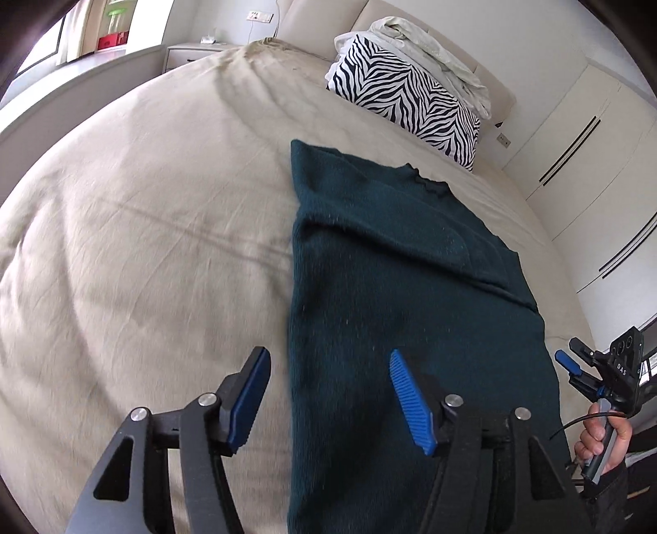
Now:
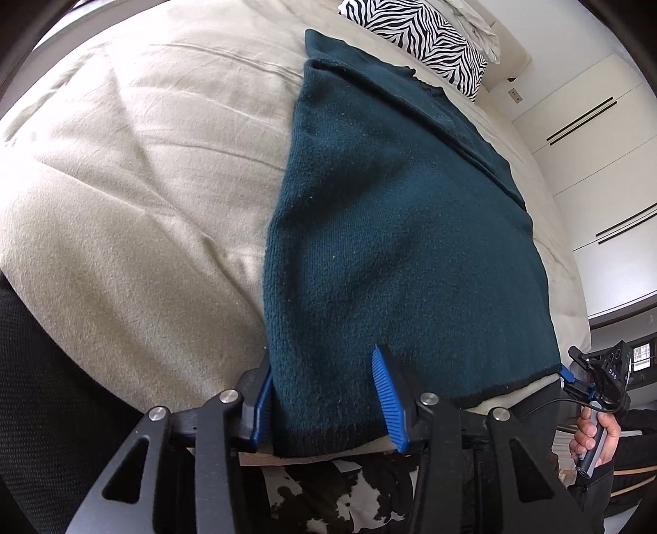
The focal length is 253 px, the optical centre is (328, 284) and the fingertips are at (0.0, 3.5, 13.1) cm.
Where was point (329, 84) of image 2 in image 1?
[327, 269]
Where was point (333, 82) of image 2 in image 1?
[331, 260]
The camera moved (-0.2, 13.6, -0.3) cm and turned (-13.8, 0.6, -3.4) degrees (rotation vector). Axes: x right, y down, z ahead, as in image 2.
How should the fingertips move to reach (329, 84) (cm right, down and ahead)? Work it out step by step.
Match in image 1: (327, 269)
Lens distortion: too large to triangulate
Depth by eye ≈ 19.2 cm
Right of the camera ≈ 0.2 cm
Down from the camera ≈ -19.7 cm
Offset = (right, down, depth) − fingertips = (0.2, -19.7, 19.2) − (0.0, 3.5, 13.1) = (0.2, -23.2, 6.1) cm
Between the fingers? no
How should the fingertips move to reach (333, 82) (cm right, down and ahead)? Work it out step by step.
Match in image 1: (331, 260)
Lens distortion: too large to triangulate
Depth by eye ≈ 19.6 cm
Right of the camera ≈ 0.5 cm
Down from the camera ≈ -20.5 cm
Offset = (right, down, depth) − fingertips = (0.5, -20.5, 19.6) − (0.0, 3.5, 13.1) = (0.5, -24.0, 6.5) cm
Between the fingers? no
